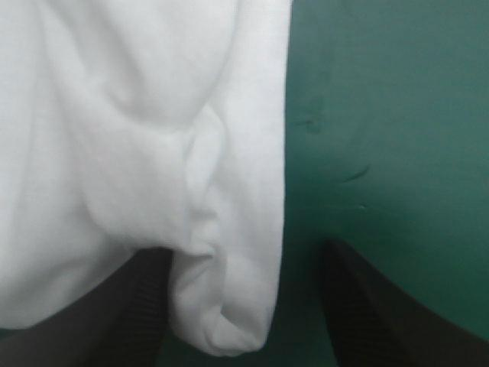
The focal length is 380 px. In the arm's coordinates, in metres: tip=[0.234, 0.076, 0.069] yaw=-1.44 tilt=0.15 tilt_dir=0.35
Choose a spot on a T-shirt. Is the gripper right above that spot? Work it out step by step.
T-shirt: at (115, 138)
Spot straight below the gripper: (247, 265)
Offset right in the picture: about -0.036 m
Offset up in the picture: about 0.042 m
Picture right, in the arm's axes = (cos(yaw), sin(yaw)) = (cos(-1.44), sin(-1.44)) = (0.130, -0.991)
Picture up, in the arm's axes = (-sin(yaw), cos(yaw)) = (0.991, 0.130)
Move = offset right * picture right + offset up * picture up = -0.036 * (0.130, -0.991) + 0.042 * (0.991, 0.130) = (0.037, 0.041) m
Target = tip + move = (0.234, 0.076) + (0.037, 0.041) = (0.271, 0.117) m
Distance to move = sqrt(0.037^2 + 0.041^2) = 0.055 m
Lined up (within 0.02 m)? 0.055 >= 0.02, so no
